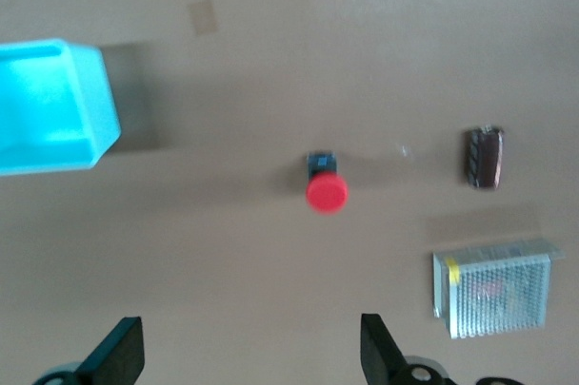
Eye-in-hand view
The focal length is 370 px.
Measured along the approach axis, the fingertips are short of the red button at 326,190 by 17.4 cm.
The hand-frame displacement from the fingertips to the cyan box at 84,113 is 15.8 cm to the left, 11.0 cm up and 16.6 cm forward.
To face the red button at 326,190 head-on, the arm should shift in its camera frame up.
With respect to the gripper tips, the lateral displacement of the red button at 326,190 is 5.4 cm to the right.
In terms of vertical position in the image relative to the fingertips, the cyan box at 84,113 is further up.
